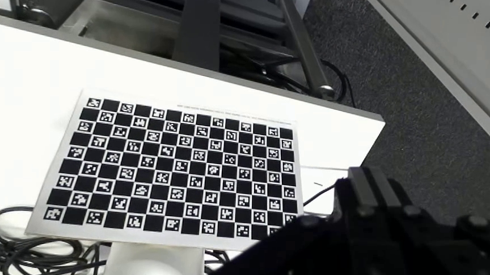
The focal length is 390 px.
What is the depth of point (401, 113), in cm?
158.7
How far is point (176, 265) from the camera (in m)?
0.422
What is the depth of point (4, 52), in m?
0.475
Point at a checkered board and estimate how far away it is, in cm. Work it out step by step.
Pixel: (177, 176)
Edges: (52, 163), (299, 190)
Apparent size = sqrt((299 - 52)^2 + (190 - 163)^2) = 248 px
Physical size: about 29.8 cm
Distance = focal length * physical size / apparent size = 390 * 29.8 / 248 = 46.9 cm
